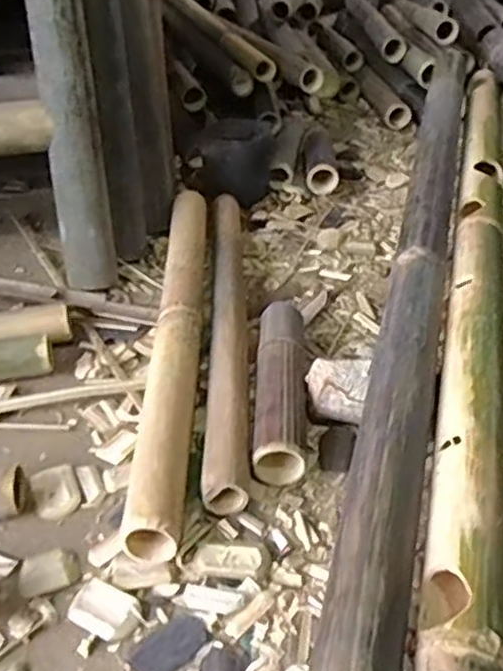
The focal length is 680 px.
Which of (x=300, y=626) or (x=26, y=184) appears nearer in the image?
(x=300, y=626)

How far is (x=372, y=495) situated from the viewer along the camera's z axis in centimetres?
56.3

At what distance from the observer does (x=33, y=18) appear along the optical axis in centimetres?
87.4

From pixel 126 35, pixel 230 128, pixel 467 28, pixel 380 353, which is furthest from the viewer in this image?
pixel 467 28

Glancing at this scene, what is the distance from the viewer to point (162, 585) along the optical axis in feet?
2.042

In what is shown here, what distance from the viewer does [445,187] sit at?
0.933 m

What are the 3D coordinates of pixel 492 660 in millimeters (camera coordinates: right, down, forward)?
(164, 220, 466)

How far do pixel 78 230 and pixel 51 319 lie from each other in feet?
0.472

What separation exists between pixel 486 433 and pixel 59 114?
2.238 ft

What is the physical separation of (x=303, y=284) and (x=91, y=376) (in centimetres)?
33.9

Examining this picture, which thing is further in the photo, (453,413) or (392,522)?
(453,413)

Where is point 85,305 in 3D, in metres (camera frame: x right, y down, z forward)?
(-0.227, -0.041, 0.933)

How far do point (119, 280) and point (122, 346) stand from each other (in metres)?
0.155

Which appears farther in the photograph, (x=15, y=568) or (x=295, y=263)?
(x=295, y=263)

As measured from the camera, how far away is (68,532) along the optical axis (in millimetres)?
678

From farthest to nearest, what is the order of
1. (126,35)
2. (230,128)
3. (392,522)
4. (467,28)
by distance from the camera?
1. (467,28)
2. (230,128)
3. (126,35)
4. (392,522)

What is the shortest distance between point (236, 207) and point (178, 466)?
579 mm

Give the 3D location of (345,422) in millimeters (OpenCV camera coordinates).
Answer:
(102, 94, 741)

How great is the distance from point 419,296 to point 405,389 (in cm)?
15.0

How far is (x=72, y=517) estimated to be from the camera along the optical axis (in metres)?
0.689

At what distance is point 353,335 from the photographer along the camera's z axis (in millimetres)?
899

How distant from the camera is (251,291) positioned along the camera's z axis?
100.2cm

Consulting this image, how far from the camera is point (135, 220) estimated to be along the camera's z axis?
1.047 meters
